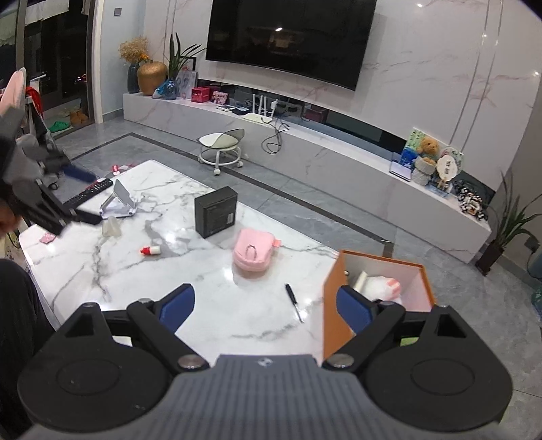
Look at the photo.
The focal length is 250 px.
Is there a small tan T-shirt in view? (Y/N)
N
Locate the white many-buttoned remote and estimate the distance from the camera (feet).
no white many-buttoned remote in view
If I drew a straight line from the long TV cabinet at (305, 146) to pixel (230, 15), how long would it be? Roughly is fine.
4 feet
